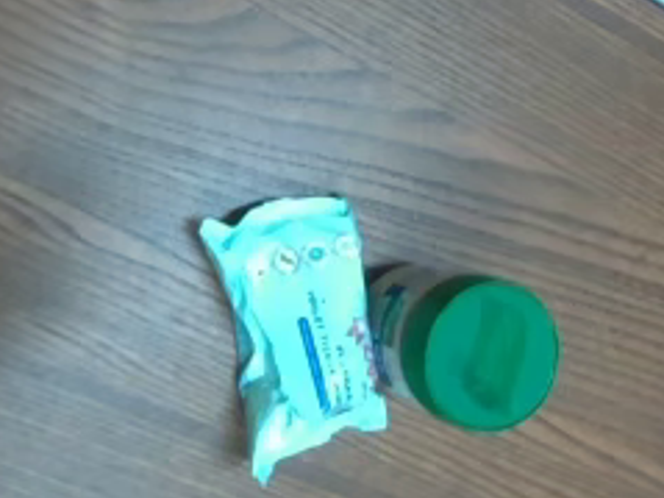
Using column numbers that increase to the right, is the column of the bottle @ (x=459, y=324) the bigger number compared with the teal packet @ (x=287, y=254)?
Yes
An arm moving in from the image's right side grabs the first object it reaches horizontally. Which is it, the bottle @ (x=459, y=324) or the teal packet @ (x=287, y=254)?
The bottle
